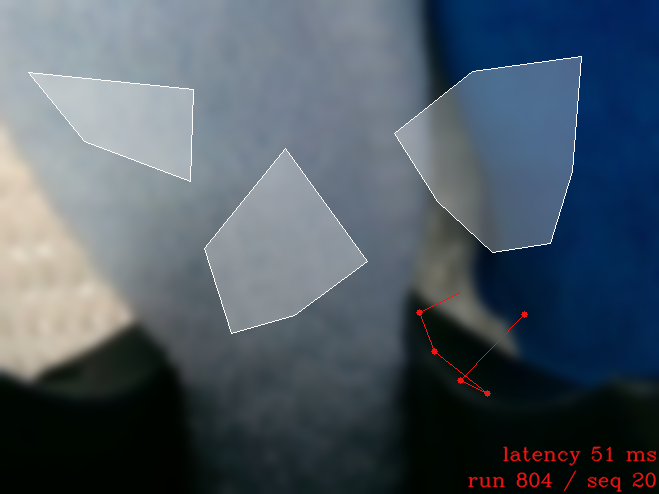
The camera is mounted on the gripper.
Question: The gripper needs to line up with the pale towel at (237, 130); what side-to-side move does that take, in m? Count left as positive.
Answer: +0.008

